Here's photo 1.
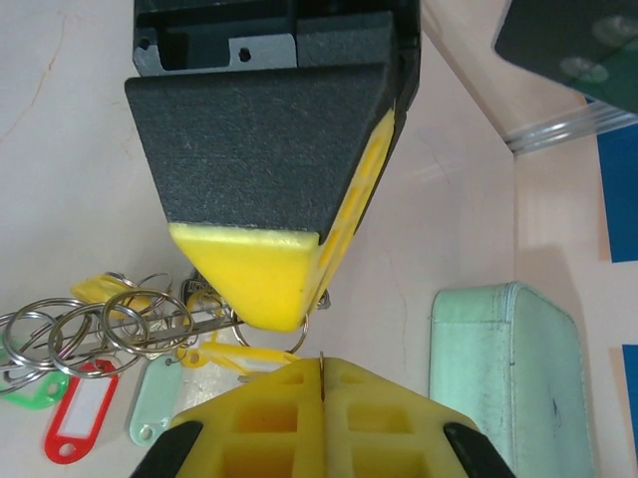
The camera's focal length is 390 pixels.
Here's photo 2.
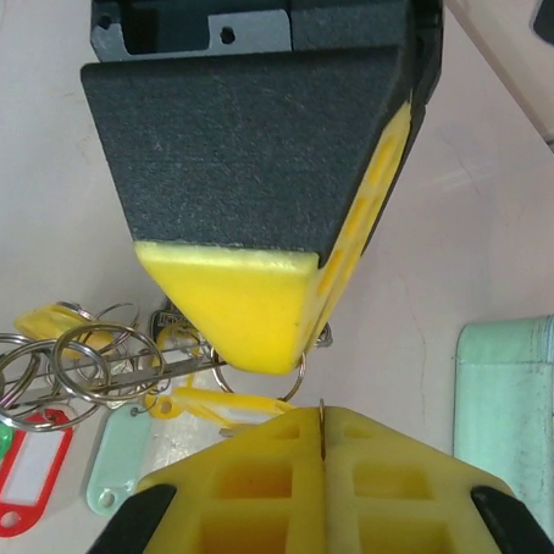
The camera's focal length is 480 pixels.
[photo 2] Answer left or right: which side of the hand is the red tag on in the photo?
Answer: Left.
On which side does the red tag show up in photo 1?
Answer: Left.
